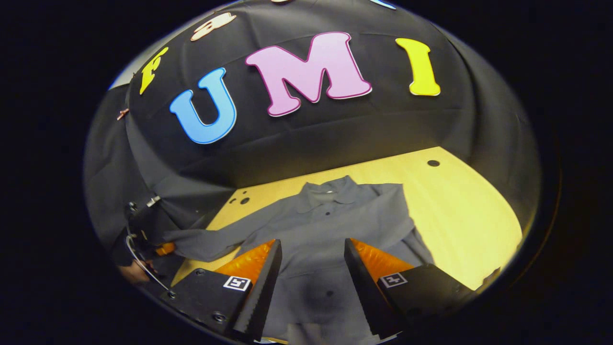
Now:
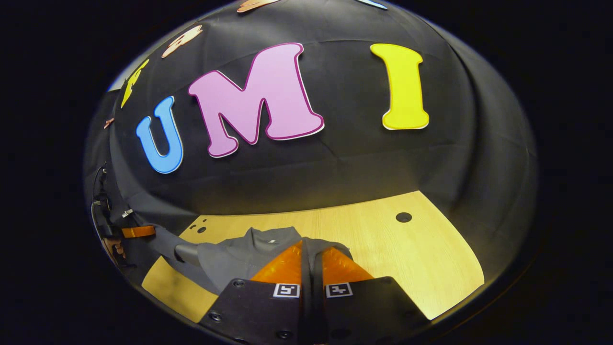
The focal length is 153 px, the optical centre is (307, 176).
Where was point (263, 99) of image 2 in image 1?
[324, 69]
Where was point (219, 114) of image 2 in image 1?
[282, 79]
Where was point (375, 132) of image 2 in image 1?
[405, 96]
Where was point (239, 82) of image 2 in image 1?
[301, 55]
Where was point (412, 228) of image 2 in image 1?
[443, 171]
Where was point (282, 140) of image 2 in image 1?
[340, 99]
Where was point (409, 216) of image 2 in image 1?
[437, 162]
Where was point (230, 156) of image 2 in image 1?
[291, 114]
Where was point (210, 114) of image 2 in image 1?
[272, 79]
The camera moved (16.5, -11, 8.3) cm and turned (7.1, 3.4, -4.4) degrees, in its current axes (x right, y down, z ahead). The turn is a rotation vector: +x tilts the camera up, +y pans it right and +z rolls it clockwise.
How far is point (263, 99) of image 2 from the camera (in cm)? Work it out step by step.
Same point in image 1: (324, 69)
Lens distortion: too large to triangulate
Depth: about 32.5 cm
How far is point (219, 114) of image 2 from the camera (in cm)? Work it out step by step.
Same point in image 1: (282, 79)
Lens distortion: too large to triangulate
Depth: about 34.1 cm
